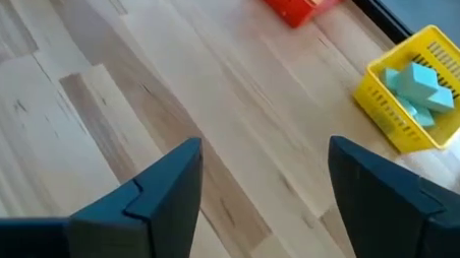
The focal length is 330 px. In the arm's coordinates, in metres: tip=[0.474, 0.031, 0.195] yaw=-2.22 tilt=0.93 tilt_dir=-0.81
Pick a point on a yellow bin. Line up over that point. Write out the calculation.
Yellow bin: pixel (427, 49)
Where the gripper would land: (197, 240)
Error right in the image ≈ 0.285 m
Error up in the image ≈ 0.241 m
Image right, in the arm's axes = (cos(yaw), sin(yaw)) = (cos(-2.22), sin(-2.22)) = (-0.605, -0.797)
Image up, in the arm's axes = (-sin(yaw), cos(yaw)) = (0.797, -0.605)
Move = error right × image right + error up × image up = 0.285 × (-0.605, -0.797) + 0.241 × (0.797, -0.605) = (0.020, -0.373) m
New position = tip + move = (0.474, 0.031) + (0.020, -0.373) = (0.494, -0.342) m
Distance to move = √(0.020² + (-0.373)²) = 0.374 m
Lined up to begin with (within 0.02 m)? 0.374 ≥ 0.02, so no
